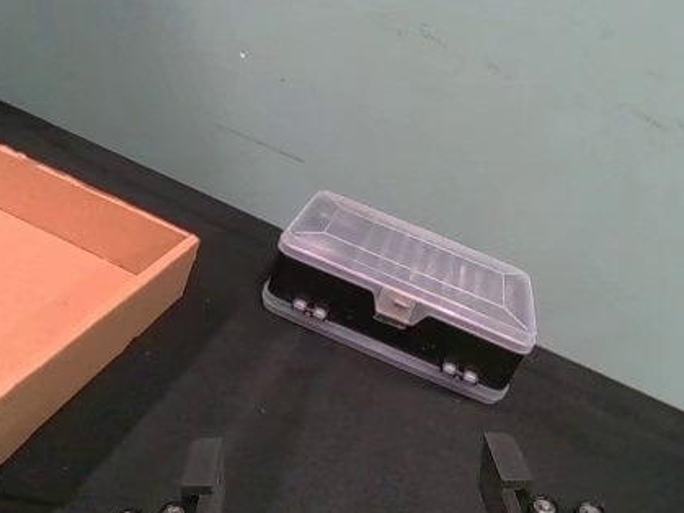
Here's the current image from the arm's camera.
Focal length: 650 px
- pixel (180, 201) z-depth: 46.0 cm
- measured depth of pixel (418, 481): 31.4 cm
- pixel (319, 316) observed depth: 37.5 cm
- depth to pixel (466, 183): 70.4 cm
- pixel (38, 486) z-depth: 23.7 cm
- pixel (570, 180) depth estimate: 67.1 cm
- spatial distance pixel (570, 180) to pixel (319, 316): 40.2 cm
